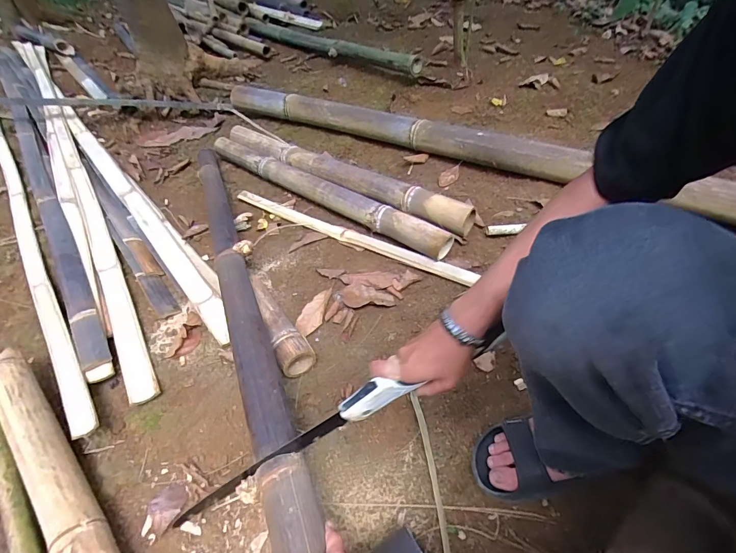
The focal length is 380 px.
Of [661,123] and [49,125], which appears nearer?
[661,123]

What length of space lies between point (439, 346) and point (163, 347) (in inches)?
24.19

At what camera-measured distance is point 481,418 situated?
2.072 feet

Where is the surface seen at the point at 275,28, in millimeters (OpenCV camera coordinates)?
(-487, -1304, 1989)

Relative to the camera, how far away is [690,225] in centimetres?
21.4

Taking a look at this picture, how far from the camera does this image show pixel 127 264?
938 mm

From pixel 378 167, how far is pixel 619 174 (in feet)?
2.811

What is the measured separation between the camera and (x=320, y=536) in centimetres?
42.4

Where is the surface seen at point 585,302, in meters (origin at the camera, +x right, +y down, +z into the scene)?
(0.125, 0.015, 0.217)

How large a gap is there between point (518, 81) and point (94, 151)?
5.069 feet

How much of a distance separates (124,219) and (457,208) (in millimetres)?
912

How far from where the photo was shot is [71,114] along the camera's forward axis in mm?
1524

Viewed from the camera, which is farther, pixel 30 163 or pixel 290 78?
pixel 290 78

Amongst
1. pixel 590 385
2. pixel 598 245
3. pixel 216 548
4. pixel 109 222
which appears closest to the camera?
pixel 598 245

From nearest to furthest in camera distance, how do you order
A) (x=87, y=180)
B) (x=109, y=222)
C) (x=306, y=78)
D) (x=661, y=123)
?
(x=661, y=123)
(x=109, y=222)
(x=87, y=180)
(x=306, y=78)

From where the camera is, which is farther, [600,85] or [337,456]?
[600,85]

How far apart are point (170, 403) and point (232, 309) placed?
0.699ft

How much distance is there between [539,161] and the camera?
967mm

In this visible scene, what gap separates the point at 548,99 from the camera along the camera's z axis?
4.283ft

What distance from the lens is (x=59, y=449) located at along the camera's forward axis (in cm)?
58.9

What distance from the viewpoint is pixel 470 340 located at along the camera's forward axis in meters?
0.421

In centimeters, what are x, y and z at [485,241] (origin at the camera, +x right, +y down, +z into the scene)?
(28.1, -8.4, 90.0)

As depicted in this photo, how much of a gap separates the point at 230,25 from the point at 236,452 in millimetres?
2302
